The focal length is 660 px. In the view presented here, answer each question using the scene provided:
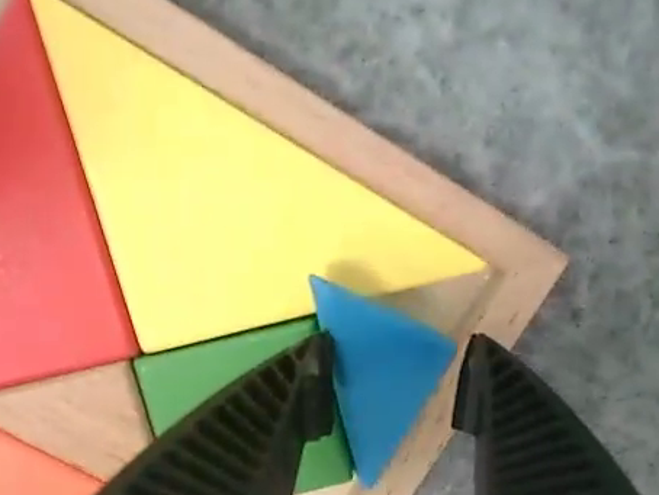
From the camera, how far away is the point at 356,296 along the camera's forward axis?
0.12 meters

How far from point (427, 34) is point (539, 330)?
6.5 cm

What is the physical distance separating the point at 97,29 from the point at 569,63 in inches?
3.51

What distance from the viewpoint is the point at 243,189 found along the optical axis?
0.12 metres

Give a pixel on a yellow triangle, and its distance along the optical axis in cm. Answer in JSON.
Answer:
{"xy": [221, 179], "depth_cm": 12.5}

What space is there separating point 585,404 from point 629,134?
58 millimetres

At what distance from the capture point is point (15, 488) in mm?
133

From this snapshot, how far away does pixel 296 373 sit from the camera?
0.11 meters

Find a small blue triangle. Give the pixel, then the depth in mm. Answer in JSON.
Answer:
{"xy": [379, 359], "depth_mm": 123}

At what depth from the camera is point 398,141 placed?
13.1cm

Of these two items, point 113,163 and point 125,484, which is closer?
point 125,484

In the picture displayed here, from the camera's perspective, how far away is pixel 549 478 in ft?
0.29

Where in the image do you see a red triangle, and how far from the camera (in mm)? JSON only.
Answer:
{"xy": [2, 235], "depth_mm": 126}

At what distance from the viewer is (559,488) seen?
0.09 m

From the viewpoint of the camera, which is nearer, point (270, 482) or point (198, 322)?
point (270, 482)

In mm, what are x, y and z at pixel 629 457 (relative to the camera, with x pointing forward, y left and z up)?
(144, -66, -47)

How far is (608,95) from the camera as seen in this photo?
0.13 meters

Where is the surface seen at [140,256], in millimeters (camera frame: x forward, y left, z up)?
(128, 36, -2)

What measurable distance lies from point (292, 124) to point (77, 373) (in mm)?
64
